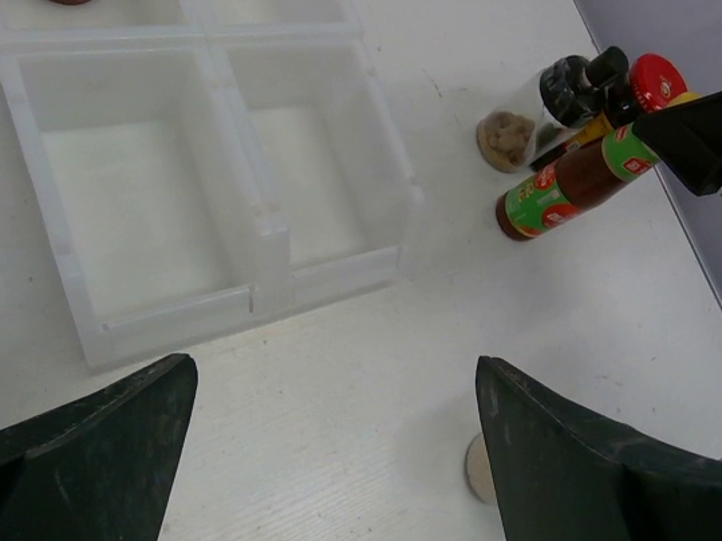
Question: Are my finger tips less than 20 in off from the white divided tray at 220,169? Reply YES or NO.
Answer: YES

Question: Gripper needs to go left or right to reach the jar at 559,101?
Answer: Right

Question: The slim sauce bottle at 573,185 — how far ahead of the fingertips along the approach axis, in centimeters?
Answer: 27.0 cm

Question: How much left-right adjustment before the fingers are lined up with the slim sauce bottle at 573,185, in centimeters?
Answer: Right 18.6 cm

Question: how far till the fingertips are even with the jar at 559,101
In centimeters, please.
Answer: 33.3 cm

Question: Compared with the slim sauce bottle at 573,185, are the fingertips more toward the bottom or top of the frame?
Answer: Bottom

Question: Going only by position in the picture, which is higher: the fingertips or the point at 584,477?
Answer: The fingertips

